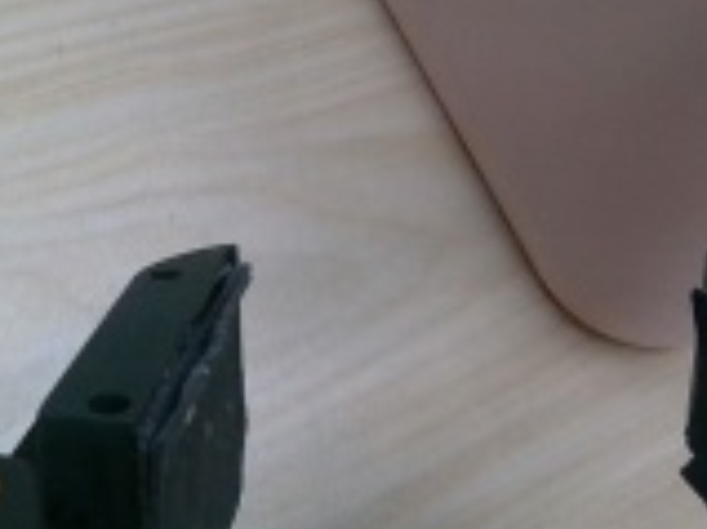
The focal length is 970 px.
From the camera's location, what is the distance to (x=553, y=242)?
0.150 meters

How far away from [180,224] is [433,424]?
5.1 centimetres

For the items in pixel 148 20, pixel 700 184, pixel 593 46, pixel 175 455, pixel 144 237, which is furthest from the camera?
pixel 148 20

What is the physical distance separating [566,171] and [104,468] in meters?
0.088

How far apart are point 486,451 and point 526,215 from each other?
1.54 inches

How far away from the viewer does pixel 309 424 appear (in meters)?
0.140

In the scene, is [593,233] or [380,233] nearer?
[593,233]

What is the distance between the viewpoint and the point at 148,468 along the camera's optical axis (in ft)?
0.237

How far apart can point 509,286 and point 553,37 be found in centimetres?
4.4

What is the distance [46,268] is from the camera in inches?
5.77

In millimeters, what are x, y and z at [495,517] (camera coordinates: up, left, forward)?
(-36, -20, 136)

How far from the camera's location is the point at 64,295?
14.5cm

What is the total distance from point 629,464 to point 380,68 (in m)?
0.083

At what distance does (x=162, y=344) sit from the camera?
8.3 centimetres

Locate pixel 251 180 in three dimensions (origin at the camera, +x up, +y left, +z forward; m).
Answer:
(0.014, 0.017, 0.160)

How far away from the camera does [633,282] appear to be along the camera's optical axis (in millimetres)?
133

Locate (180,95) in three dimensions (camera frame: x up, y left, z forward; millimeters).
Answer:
(29, 30, 167)

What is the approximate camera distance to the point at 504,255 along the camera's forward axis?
0.523 feet

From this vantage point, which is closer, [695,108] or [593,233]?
[695,108]

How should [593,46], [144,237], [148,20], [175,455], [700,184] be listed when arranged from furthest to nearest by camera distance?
[148,20], [144,237], [593,46], [700,184], [175,455]

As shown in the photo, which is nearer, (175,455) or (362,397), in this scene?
(175,455)

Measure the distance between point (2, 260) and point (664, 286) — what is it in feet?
0.317

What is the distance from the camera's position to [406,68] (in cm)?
17.8
